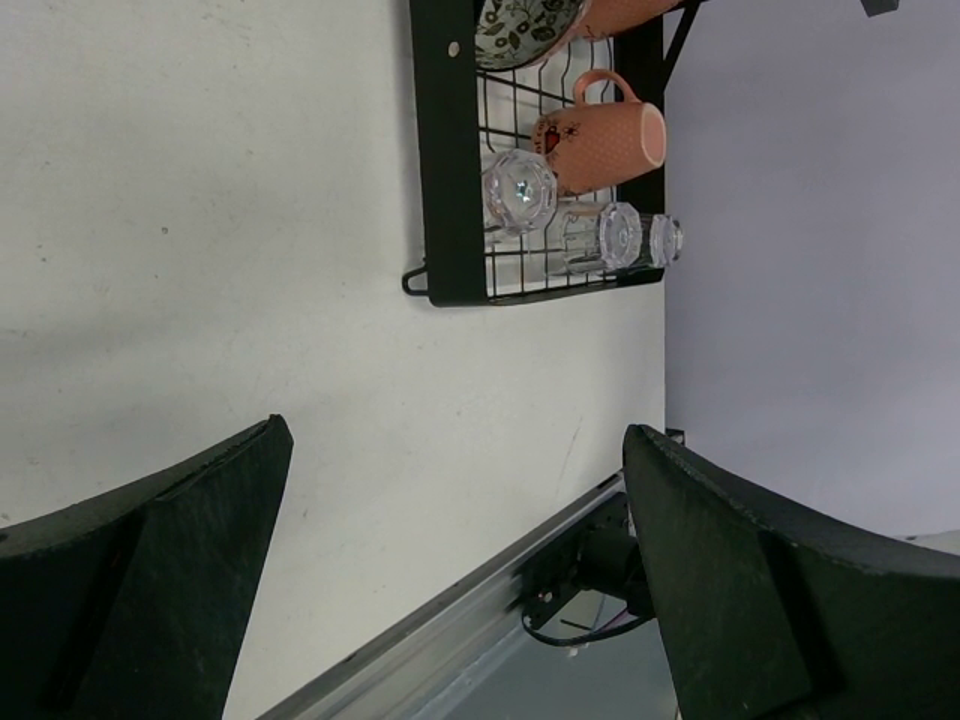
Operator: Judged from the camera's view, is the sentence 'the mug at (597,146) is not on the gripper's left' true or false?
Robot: true
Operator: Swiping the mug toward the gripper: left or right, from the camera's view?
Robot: left
